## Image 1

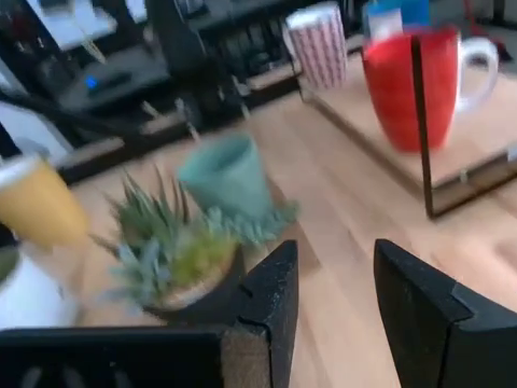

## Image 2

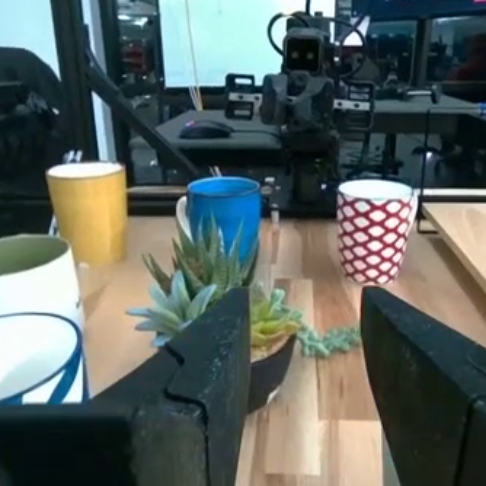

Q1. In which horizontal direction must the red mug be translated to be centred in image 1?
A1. left

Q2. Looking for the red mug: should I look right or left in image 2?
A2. right

